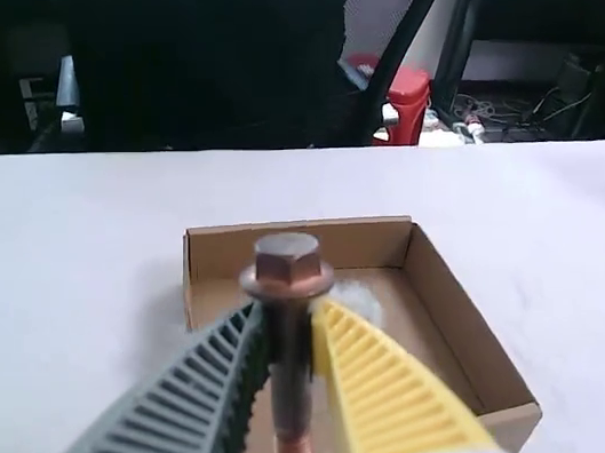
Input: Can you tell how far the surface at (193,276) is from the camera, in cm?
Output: It's about 31.4 cm away.
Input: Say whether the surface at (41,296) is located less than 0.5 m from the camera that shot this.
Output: Yes.
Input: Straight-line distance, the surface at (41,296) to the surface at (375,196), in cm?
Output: About 25.3 cm apart.
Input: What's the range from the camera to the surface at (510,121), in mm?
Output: The camera is 1865 mm from the surface at (510,121).
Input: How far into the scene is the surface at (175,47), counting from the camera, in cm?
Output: About 56.5 cm from the camera.
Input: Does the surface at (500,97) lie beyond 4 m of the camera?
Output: No.
